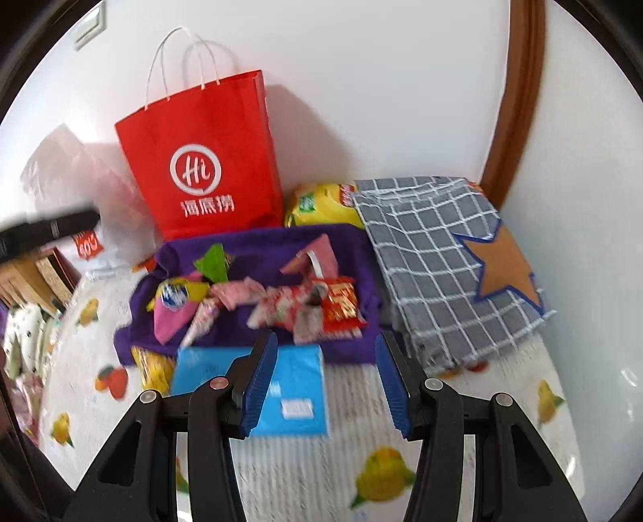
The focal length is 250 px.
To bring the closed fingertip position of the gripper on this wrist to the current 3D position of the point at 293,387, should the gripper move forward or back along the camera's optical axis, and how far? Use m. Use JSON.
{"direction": "forward", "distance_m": 0.068}

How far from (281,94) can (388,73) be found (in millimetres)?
181

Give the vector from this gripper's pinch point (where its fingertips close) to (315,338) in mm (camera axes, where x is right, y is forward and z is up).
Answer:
(-14, 149, -38)

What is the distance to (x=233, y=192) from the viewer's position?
33.4cm

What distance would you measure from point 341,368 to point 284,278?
154 millimetres

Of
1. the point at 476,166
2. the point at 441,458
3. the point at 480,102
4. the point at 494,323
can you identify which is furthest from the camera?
the point at 476,166

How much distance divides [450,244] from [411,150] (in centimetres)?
20.6

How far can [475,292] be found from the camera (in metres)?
0.307

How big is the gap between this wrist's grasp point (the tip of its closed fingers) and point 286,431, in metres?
0.112

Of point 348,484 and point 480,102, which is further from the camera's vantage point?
point 480,102

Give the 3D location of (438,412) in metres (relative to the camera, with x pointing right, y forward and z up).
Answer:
(0.034, 0.061, -0.042)

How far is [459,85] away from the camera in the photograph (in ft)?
1.011

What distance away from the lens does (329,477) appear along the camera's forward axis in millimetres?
184

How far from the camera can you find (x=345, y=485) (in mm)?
177

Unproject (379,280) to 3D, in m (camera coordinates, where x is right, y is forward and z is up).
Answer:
(0.066, 0.310, -0.009)

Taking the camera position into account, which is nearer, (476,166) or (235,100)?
(235,100)

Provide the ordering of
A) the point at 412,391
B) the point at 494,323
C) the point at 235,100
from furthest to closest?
the point at 494,323 → the point at 235,100 → the point at 412,391

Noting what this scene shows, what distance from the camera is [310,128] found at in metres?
0.374

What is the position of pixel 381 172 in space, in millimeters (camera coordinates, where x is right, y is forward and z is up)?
(107, 456, 200)

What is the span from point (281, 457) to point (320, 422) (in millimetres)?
79

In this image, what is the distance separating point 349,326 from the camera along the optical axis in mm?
270

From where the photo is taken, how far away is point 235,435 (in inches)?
2.46

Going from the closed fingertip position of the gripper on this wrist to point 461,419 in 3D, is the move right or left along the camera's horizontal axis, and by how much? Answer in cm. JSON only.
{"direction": "right", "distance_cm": 3.9}

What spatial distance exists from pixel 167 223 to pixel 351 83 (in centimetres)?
39.2

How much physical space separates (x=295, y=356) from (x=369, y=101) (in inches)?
15.81

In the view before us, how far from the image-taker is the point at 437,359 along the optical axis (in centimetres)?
23.1

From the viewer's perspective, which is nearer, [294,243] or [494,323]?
[494,323]
